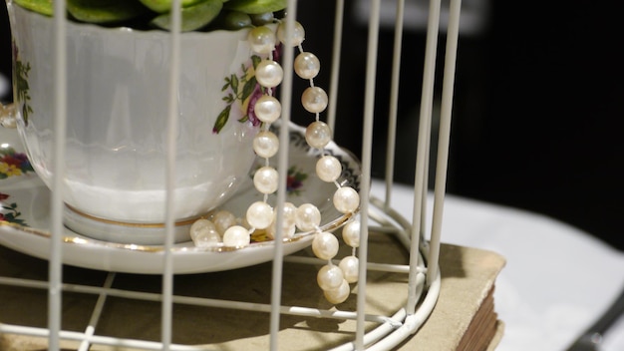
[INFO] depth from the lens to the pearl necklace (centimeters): 40.5
